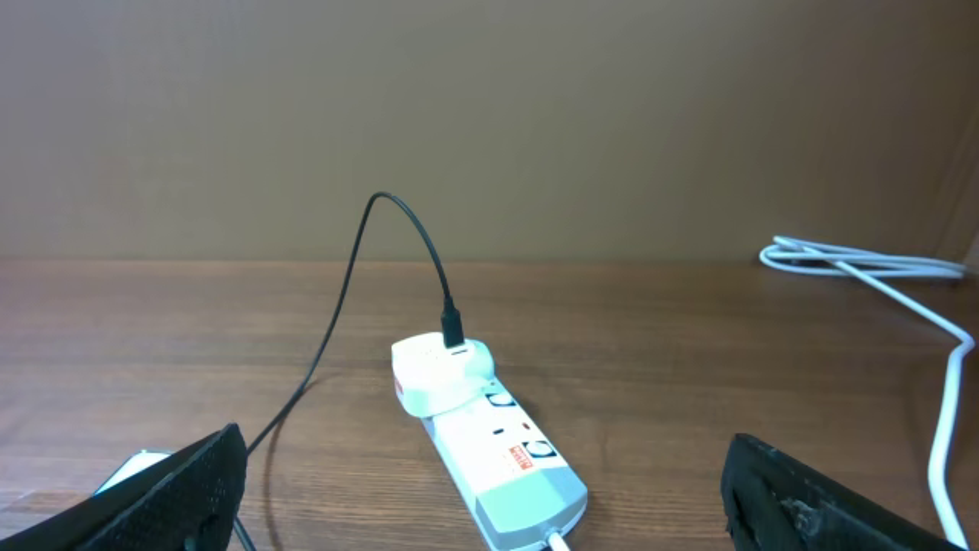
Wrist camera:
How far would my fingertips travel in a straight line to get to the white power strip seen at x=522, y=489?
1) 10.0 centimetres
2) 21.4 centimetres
2)
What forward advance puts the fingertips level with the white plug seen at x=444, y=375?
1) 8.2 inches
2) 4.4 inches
1)
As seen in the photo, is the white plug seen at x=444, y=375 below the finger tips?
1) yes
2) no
2)
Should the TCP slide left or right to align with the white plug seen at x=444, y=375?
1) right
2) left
2)
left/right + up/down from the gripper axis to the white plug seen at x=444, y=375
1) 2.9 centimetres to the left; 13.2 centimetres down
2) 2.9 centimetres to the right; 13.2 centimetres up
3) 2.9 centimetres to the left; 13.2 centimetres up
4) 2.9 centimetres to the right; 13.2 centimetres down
1)
